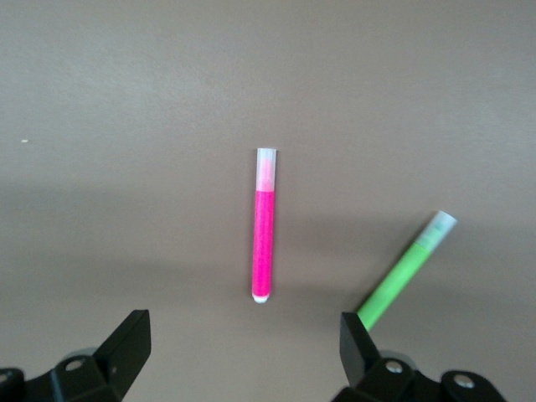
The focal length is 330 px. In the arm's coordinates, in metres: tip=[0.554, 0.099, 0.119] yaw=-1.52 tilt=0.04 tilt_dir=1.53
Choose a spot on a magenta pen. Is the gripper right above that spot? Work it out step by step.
Magenta pen: pixel (264, 227)
Where the gripper would land: (261, 257)
Error right in the picture ≈ 0.003 m
Error up in the picture ≈ 0.026 m
Picture right, in the arm's axes = (cos(yaw), sin(yaw)) = (cos(-1.52), sin(-1.52)) = (0.051, -0.999)
Picture up, in the arm's axes = (-sin(yaw), cos(yaw)) = (0.999, 0.051)
Move = error right · picture right + error up · picture up = 0.003 · (0.051, -0.999) + 0.026 · (0.999, 0.051) = (0.026, -0.002) m
Target = tip + move = (0.554, 0.099) + (0.026, -0.002) = (0.580, 0.097) m
Length of the move = √(0.026² + (-0.002)²) = 0.026 m
Lined up (within 0.02 m)? 0.026 ≥ 0.02, so no
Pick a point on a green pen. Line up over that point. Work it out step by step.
Green pen: pixel (406, 271)
Where the gripper would land: (261, 257)
Error right in the picture ≈ 0.124 m
Error up in the picture ≈ -0.013 m
Picture right, in the arm's axes = (cos(yaw), sin(yaw)) = (cos(-1.52), sin(-1.52)) = (0.051, -0.999)
Picture up, in the arm's axes = (-sin(yaw), cos(yaw)) = (0.999, 0.051)
Move = error right · picture right + error up · picture up = 0.124 · (0.051, -0.999) + (-0.013) · (0.999, 0.051) = (-0.007, -0.125) m
Target = tip + move = (0.554, 0.099) + (-0.007, -0.125) = (0.547, -0.026) m
Length of the move = √((-0.007)² + (-0.125)²) = 0.125 m
Lined up before moving (within 0.02 m)? 0.125 ≥ 0.02, so no
